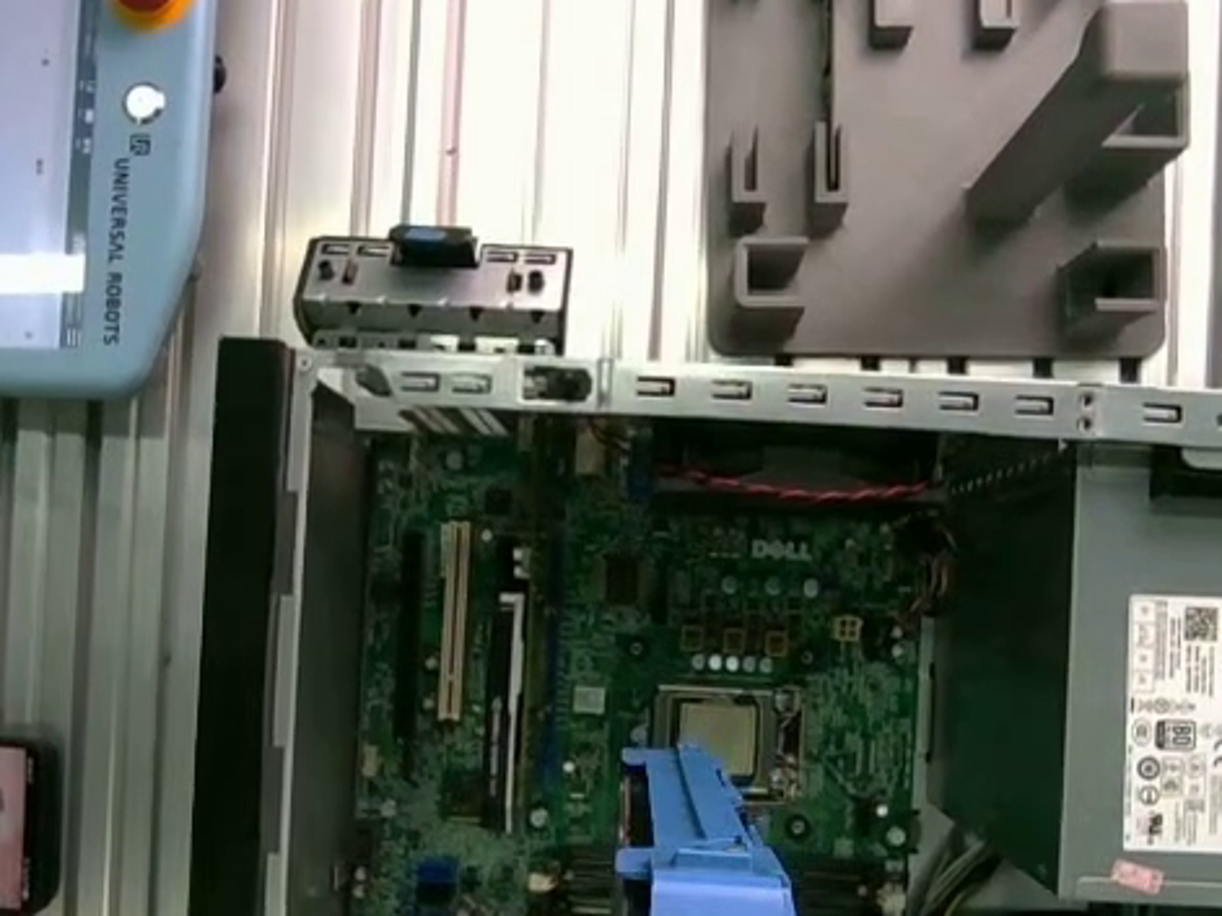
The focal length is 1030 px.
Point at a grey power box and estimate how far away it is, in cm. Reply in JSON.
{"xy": [1132, 722], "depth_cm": 31.0}
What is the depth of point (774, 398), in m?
0.296
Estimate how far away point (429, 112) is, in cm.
47.2
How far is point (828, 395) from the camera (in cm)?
29.6
